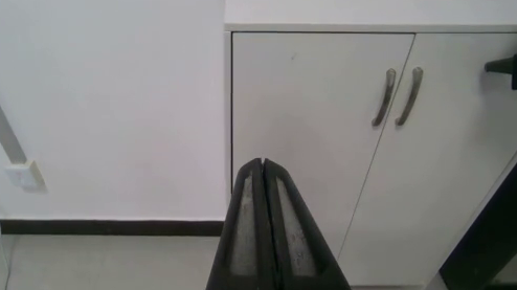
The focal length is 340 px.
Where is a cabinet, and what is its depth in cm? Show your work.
Location: (320, 129)
Opposite edges: (232, 145), (376, 145)
Span in the image = 376 − 232 = 144 px
Actual span ≈ 25.5 cm
Distance from the camera = focal length × actual span ÷ span in the image = 340 × 25.5 ÷ 144 = 60.2 cm
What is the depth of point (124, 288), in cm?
106.9
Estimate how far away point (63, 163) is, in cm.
100.1
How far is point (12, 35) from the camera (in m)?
0.760
